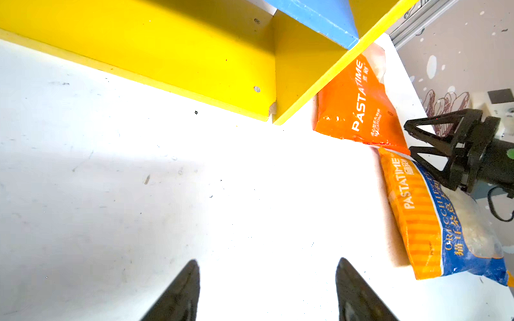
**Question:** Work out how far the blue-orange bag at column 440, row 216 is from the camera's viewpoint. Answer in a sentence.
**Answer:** In this image, the depth of the blue-orange bag at column 440, row 216 is roughly 31.4 cm.

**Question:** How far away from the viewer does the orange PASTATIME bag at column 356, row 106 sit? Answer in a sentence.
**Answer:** Looking through the camera, the orange PASTATIME bag at column 356, row 106 is about 33.7 cm away.

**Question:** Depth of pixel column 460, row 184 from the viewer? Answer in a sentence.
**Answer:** In this image, the depth of pixel column 460, row 184 is roughly 31.1 cm.

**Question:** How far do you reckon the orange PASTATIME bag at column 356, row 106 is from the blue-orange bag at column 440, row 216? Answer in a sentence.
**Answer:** The distance separating the orange PASTATIME bag at column 356, row 106 and the blue-orange bag at column 440, row 216 is roughly 19.5 cm.

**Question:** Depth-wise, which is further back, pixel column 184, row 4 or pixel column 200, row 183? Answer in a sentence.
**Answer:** Between pixel column 184, row 4 and pixel column 200, row 183, the more distant from the lens is pixel column 184, row 4.

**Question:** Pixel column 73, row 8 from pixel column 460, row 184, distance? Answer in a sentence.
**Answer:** The direct distance between pixel column 73, row 8 and pixel column 460, row 184 works out to 51.7 cm.

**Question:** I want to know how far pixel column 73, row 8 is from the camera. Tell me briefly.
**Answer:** The camera depth at pixel column 73, row 8 is 20.4 cm.

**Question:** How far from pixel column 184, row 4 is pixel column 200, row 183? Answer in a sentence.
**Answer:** The straight-line distance between pixel column 200, row 183 and pixel column 184, row 4 is 21.8 cm.

